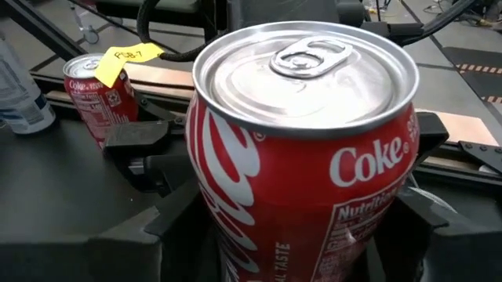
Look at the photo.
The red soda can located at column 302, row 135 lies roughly 6 centimeters from the fingertips.
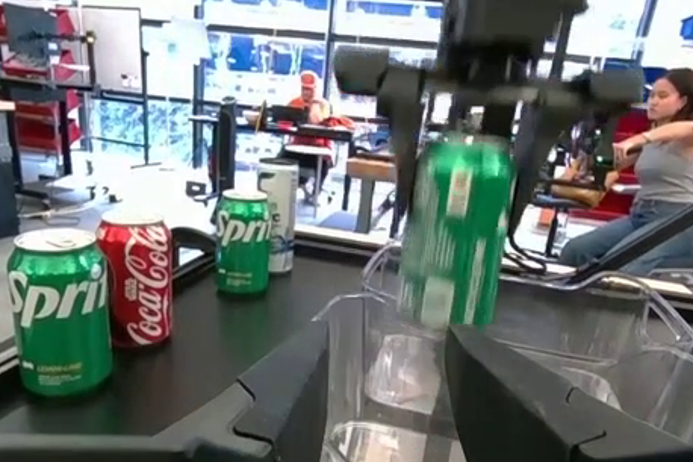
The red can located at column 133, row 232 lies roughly 41 centimeters from the fingertips.
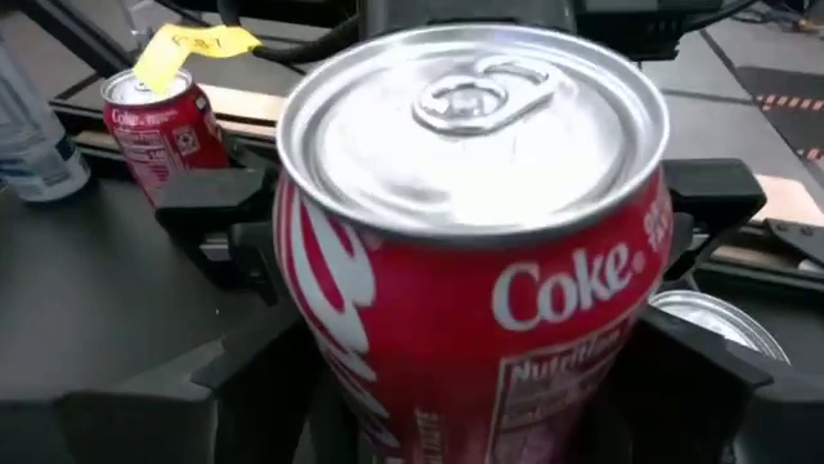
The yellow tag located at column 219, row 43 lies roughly 11 centimeters from the fingertips.
